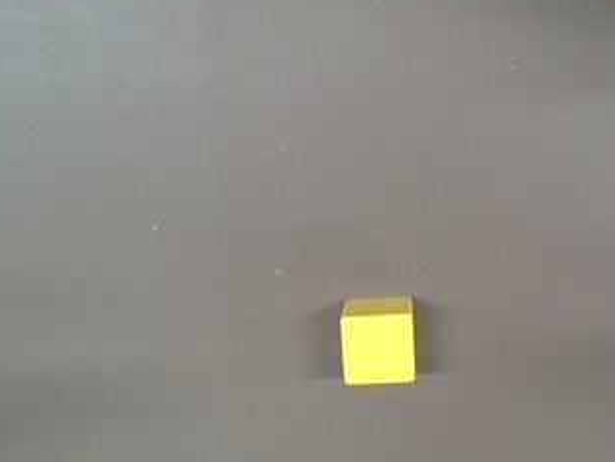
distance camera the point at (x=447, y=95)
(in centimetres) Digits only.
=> 52.8
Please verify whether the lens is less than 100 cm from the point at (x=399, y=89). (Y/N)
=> Y.
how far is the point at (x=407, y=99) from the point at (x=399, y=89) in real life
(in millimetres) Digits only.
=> 9
